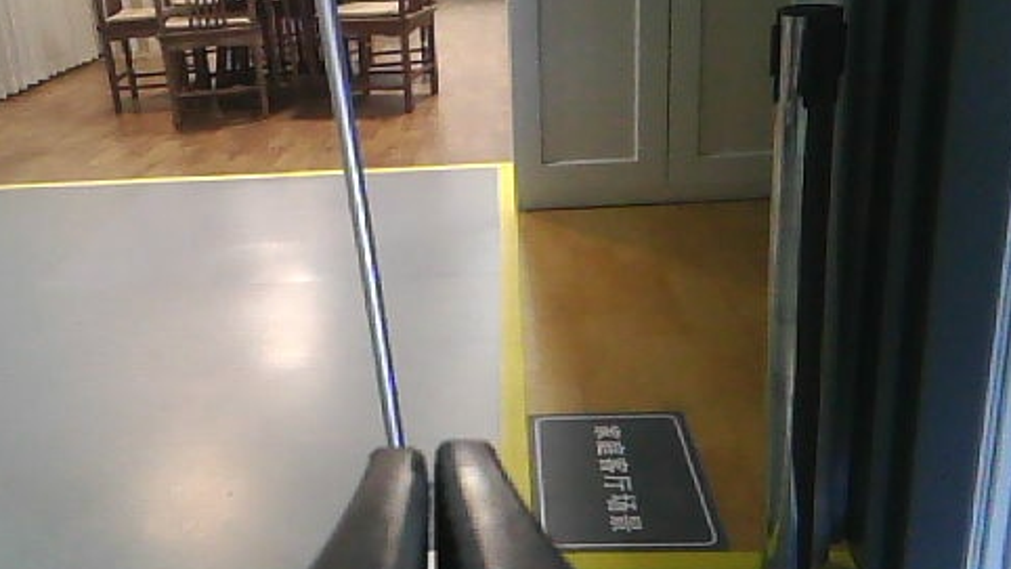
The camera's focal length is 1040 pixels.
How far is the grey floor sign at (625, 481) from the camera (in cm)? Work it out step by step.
True size ≈ 28.9 cm
Edges: (538, 481), (703, 481)
Apparent size = 703 − 538 = 165 px
Distance = focal length × true size ÷ apparent size = 1040 × 28.9 ÷ 165 = 182.2 cm
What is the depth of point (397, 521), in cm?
9.6
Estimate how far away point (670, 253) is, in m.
2.95
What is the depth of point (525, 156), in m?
3.40
